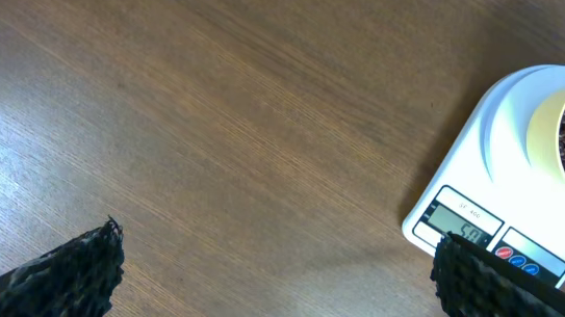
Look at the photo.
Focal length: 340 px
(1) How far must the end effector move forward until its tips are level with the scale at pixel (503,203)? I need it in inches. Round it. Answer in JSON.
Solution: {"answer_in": 7}
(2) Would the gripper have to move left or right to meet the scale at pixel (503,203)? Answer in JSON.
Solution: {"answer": "right"}
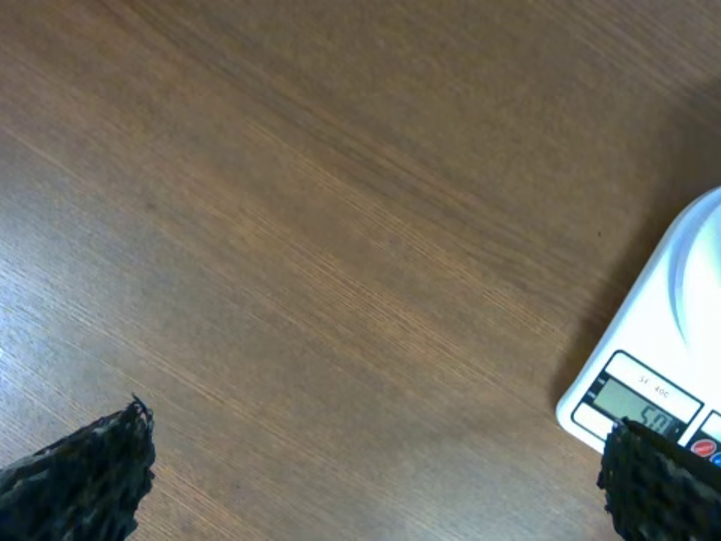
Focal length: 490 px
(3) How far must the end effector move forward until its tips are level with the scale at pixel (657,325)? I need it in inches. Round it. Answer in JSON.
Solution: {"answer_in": 8}
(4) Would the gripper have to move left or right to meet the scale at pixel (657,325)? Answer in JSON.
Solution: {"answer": "right"}
